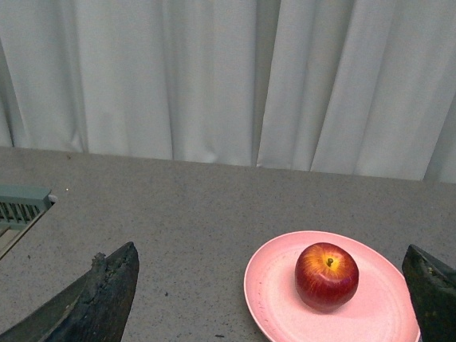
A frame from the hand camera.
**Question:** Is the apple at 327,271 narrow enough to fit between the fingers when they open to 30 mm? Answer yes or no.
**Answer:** no

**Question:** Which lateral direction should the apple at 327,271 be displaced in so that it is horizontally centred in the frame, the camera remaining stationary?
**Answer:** left

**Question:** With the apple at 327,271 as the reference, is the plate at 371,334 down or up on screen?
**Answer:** down

